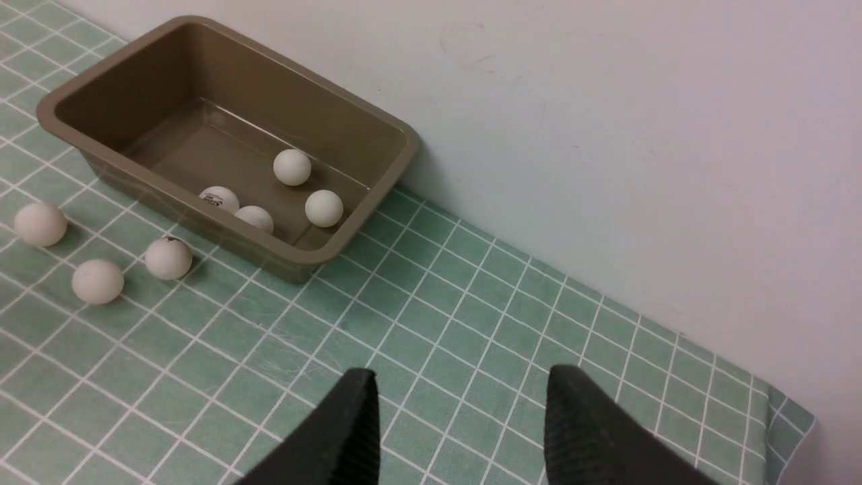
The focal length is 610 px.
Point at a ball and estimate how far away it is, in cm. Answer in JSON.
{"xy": [40, 219], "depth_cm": 53.8}
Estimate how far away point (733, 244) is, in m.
0.608
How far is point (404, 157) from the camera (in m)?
0.634
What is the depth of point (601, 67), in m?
0.537
